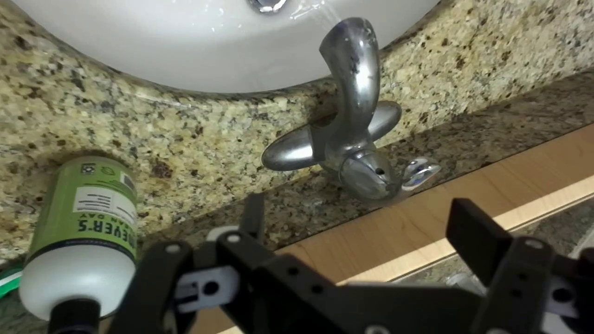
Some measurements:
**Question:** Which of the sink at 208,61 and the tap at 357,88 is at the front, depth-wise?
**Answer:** The tap

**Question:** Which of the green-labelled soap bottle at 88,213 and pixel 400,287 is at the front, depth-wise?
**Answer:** Pixel 400,287

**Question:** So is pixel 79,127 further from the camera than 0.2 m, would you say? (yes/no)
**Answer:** Yes

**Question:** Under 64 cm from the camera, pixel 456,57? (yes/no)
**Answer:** Yes

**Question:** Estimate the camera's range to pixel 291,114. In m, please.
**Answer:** ~0.341 m

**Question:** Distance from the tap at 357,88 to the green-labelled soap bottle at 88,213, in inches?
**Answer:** ~8.4 in

